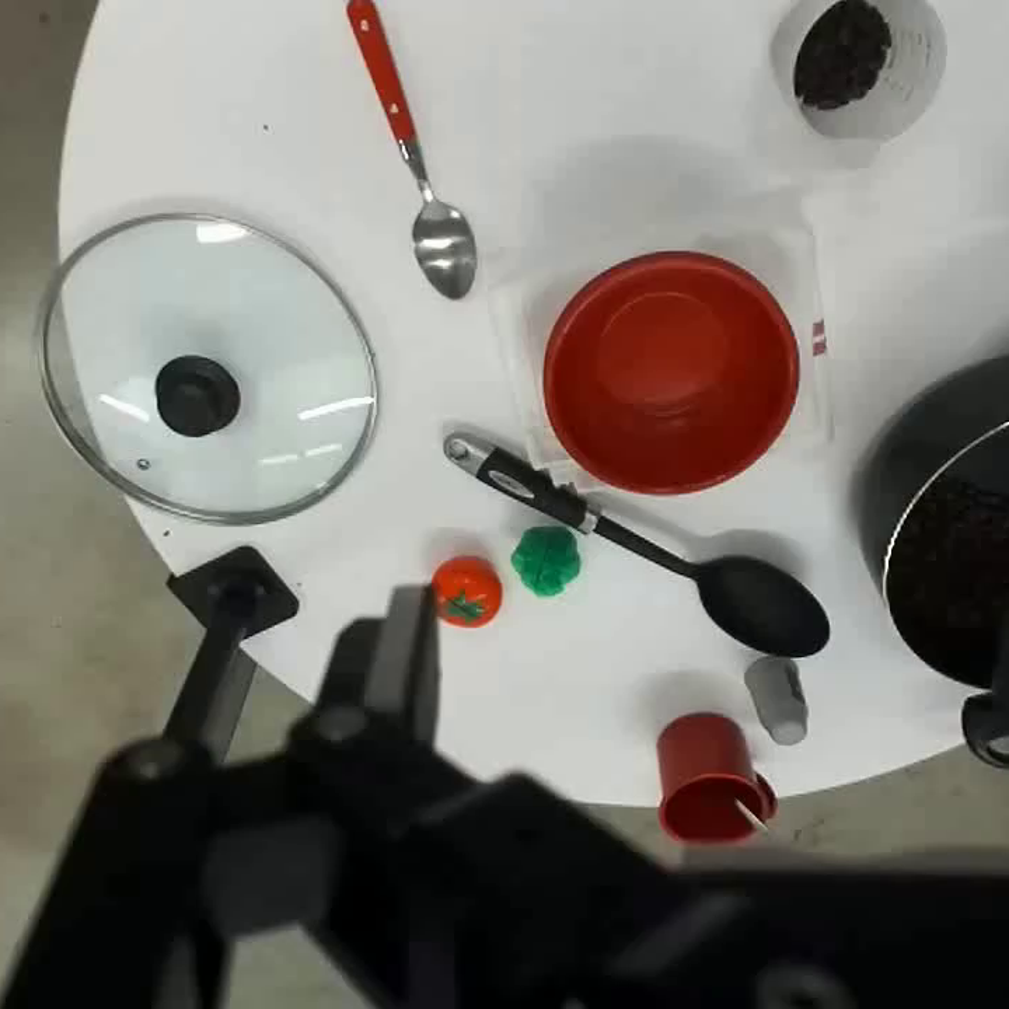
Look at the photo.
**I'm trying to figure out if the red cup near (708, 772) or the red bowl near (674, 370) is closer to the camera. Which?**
the red bowl

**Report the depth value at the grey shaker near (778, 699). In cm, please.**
83.9 centimetres

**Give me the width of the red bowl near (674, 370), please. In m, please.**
0.164 metres

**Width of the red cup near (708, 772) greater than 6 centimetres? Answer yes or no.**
yes

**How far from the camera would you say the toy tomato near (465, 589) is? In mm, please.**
801 millimetres

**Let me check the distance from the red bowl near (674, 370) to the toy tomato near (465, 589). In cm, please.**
23.6 centimetres

